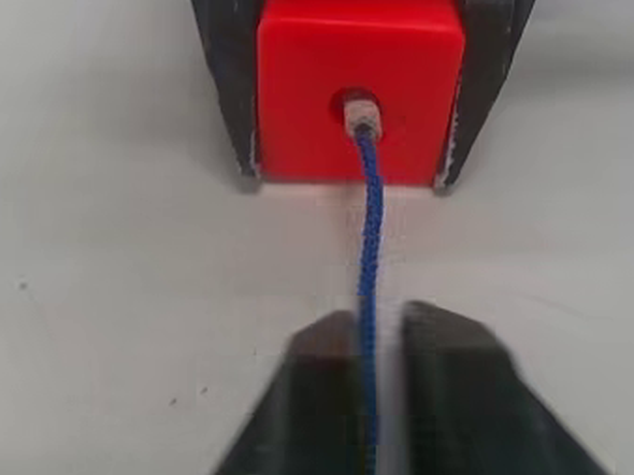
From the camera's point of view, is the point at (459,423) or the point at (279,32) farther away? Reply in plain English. Looks like the point at (279,32).
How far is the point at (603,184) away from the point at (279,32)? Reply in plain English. 5.9 cm or so.
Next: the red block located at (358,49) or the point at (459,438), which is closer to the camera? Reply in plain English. Pretty sure it's the point at (459,438).
